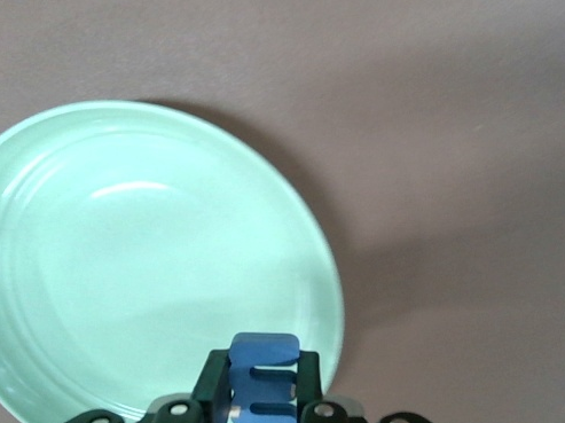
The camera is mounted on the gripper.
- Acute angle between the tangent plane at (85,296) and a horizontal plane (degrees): 1
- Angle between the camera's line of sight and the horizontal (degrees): 74
